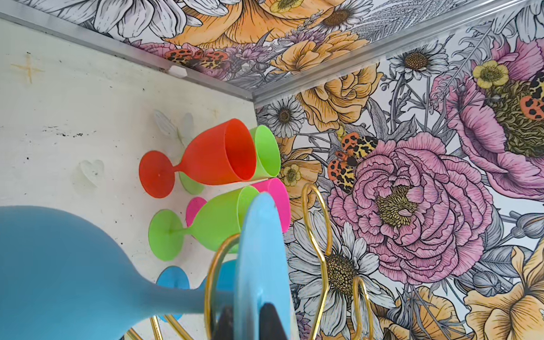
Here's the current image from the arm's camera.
<question>Do you think pixel (396,131) or pixel (90,59) is closer to the camera?</question>
<answer>For pixel (396,131) versus pixel (90,59), closer to the camera is pixel (90,59).</answer>
<question>i need the depth for pixel (234,150)</question>
<answer>The estimated depth of pixel (234,150) from the camera is 452 mm.</answer>
<question>Give me the depth of pixel (163,106).</question>
<answer>The estimated depth of pixel (163,106) from the camera is 526 mm.</answer>
<question>Is the camera closer to pixel (152,299) than to pixel (411,91)?</question>
<answer>Yes.</answer>
